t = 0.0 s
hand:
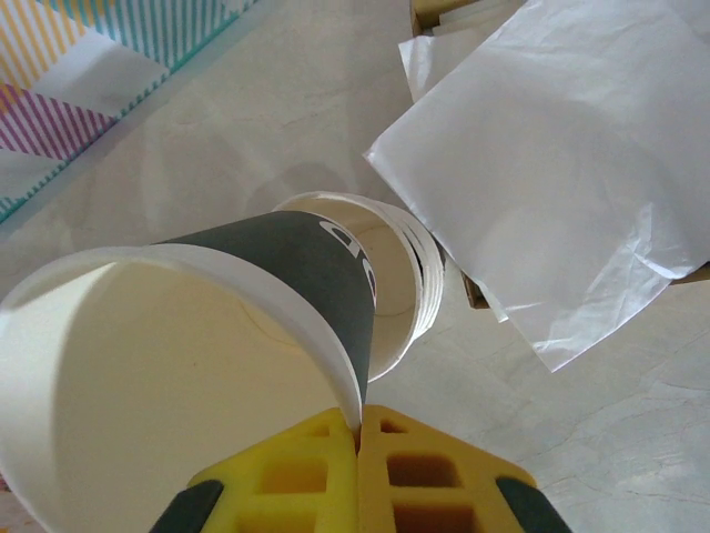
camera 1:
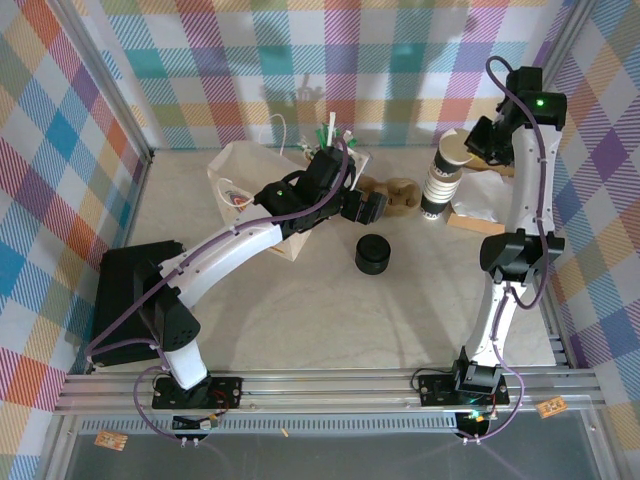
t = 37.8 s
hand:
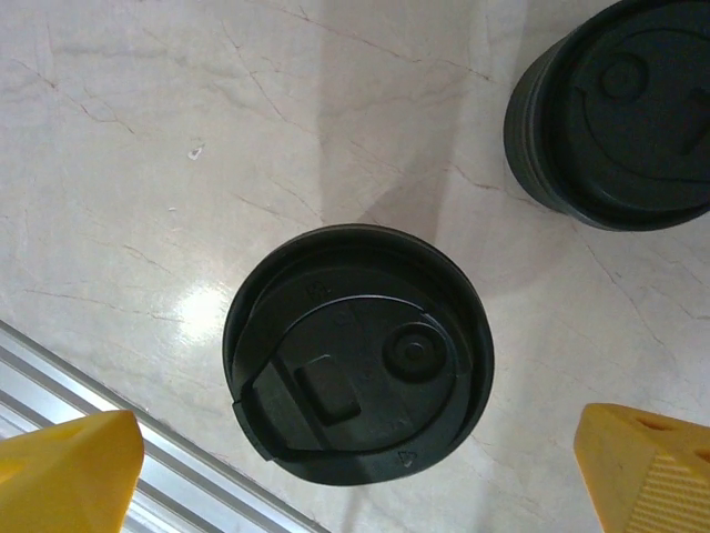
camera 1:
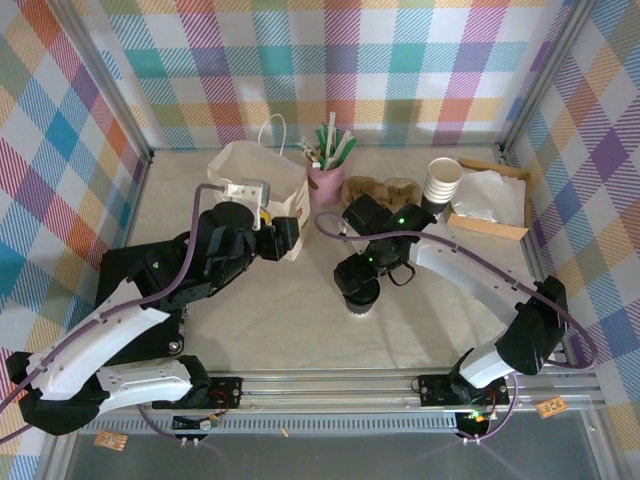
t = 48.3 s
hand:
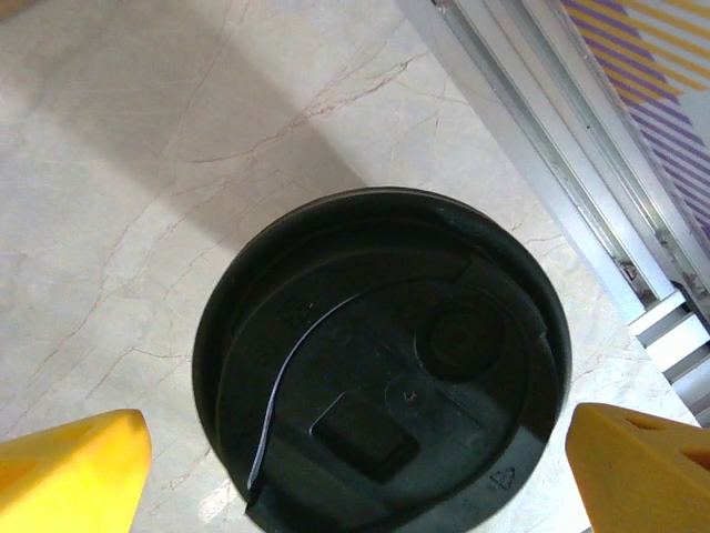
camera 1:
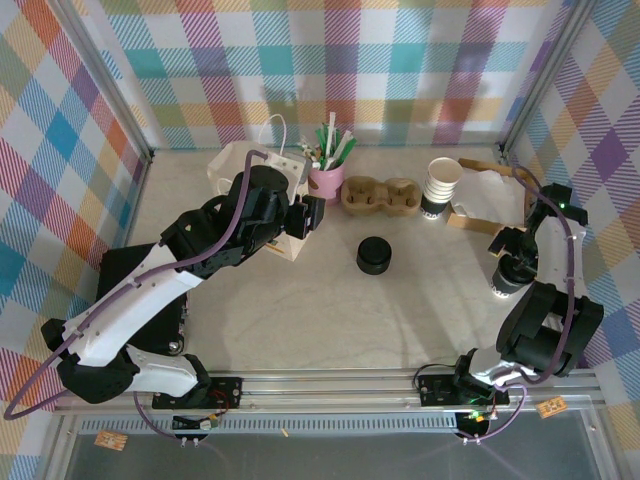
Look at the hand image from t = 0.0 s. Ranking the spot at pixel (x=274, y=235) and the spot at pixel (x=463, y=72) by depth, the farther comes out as the spot at pixel (x=463, y=72).
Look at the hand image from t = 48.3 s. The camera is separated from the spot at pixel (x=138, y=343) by 21.5 cm.
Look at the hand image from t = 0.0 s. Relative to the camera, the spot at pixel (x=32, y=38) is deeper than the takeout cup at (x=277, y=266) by 24.4 cm.
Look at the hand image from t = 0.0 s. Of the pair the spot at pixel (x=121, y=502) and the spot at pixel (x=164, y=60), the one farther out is the spot at pixel (x=164, y=60).
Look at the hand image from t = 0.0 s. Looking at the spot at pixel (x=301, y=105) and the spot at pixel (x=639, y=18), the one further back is the spot at pixel (x=301, y=105).
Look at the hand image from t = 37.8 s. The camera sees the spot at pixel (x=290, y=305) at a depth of 12.4 cm.
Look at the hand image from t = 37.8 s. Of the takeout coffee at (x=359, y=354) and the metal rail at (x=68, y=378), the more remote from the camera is the metal rail.
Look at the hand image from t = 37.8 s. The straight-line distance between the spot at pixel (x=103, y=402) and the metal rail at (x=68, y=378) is 2.8 cm.
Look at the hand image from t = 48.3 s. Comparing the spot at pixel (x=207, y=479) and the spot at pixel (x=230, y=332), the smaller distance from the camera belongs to the spot at pixel (x=230, y=332).
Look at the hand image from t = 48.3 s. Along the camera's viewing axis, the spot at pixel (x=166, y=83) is 18.6 cm out.
